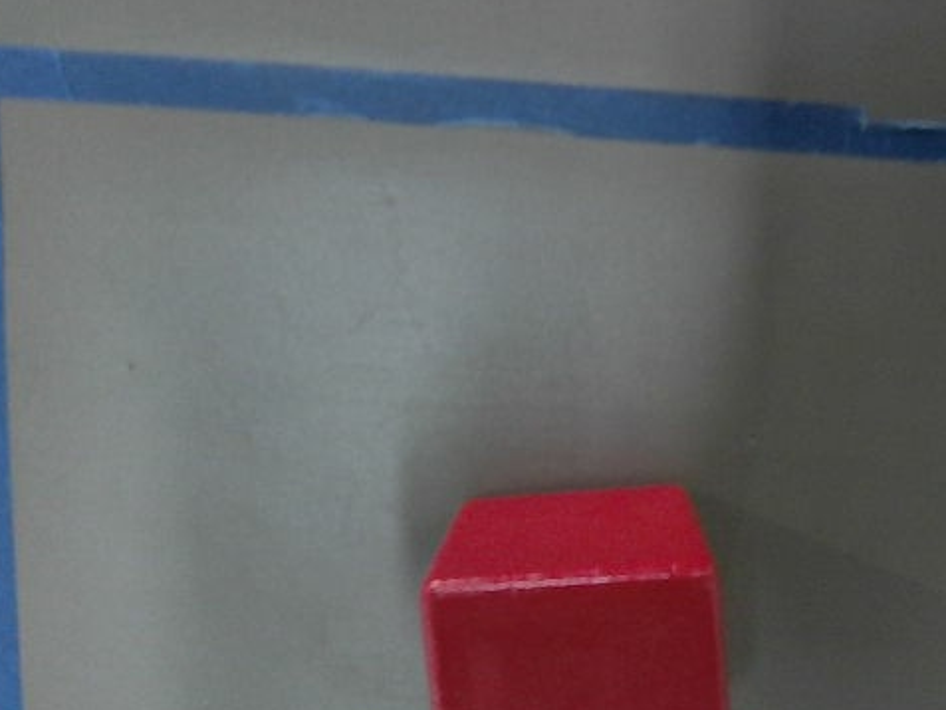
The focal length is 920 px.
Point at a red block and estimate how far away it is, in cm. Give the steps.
Pixel: (570, 605)
Opposite edges: (432, 677), (722, 655)
Apparent span = √((722 − 432)² + (677 − 655)²) = 291 px
Actual span ≈ 4.6 cm
Depth = focal length × actual span ÷ apparent span = 920 × 4.6 ÷ 291 = 14.5 cm
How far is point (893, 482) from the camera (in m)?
0.190
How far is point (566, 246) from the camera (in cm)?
18.1
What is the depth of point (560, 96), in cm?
17.5
